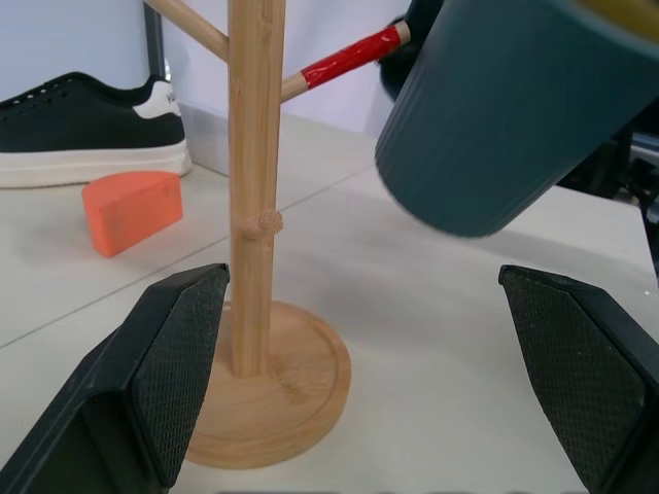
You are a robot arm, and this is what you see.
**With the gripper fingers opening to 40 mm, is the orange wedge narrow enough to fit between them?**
no

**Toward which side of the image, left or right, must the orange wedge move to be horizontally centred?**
right

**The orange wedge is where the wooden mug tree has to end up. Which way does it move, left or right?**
left

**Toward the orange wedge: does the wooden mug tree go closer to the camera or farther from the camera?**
farther

